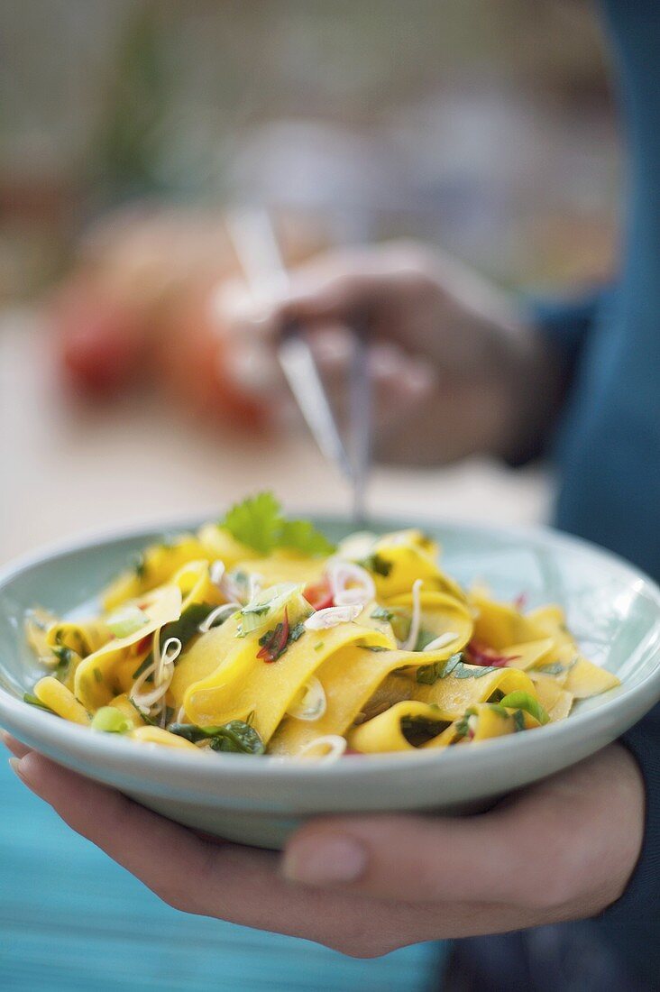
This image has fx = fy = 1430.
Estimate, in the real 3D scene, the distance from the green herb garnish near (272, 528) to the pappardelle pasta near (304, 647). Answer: ~9.9 cm.
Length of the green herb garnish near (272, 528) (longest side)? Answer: ~4.0 cm.
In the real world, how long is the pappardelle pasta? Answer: ~17.6 cm.
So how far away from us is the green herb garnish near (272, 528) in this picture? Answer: ~50.4 cm.
